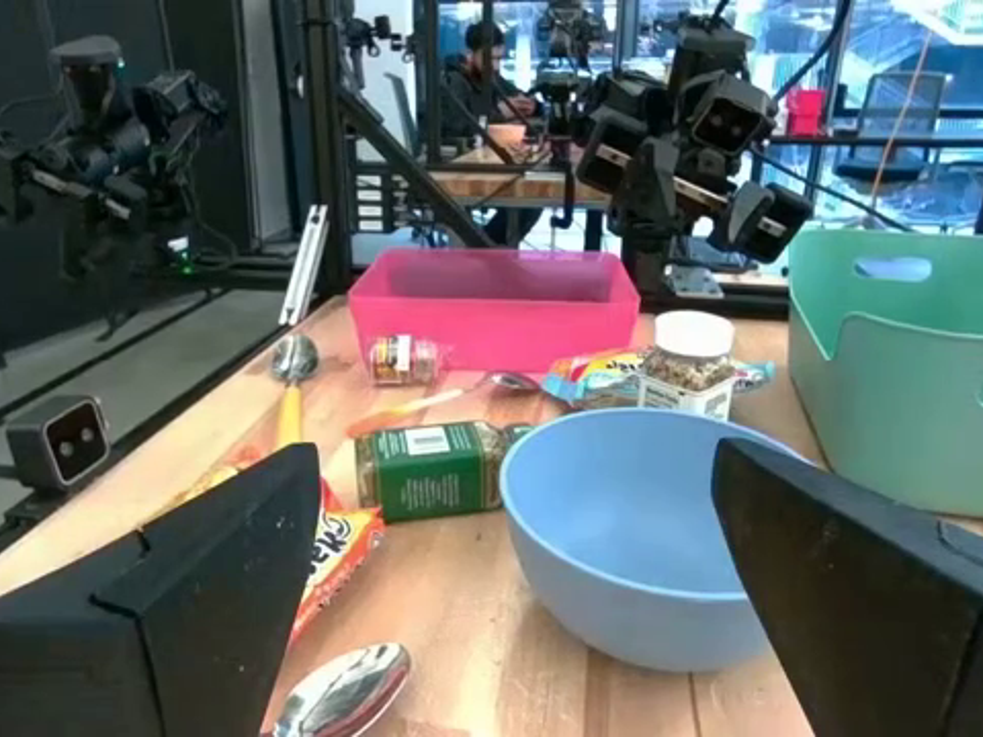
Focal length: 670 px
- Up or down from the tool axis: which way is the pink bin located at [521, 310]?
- For pointing at the pink bin located at [521, 310], the required vertical shift in gripper coordinates is down.
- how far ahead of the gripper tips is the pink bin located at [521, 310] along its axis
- The pink bin is 43.8 centimeters ahead.
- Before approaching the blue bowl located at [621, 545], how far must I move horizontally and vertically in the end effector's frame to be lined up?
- Go 7.0 centimeters to the right and 15.9 centimeters down.
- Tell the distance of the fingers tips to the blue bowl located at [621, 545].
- Around 26.7 centimeters, I'd say.
